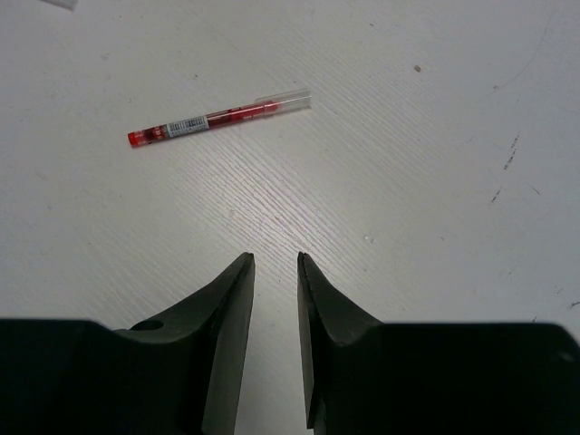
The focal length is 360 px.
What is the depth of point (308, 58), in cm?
29.3
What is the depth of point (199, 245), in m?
0.26
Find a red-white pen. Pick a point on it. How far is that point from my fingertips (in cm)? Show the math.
Where the fingertips would meet: at (275, 262), depth ≈ 14.9 cm
Red-white pen: at (294, 100), depth ≈ 28.4 cm
Forward = object depth - fingertip depth = 28.4 - 14.9 = 13.5 cm
Right of the fingertips ≈ 1.0 cm
Down from the fingertips ≈ -11.5 cm
Distance = sqrt(forward^2 + right^2 + down^2) = sqrt(13.5^2 + 1.0^2 + (-11.5)^2) = 17.8 cm
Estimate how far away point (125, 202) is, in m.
0.25
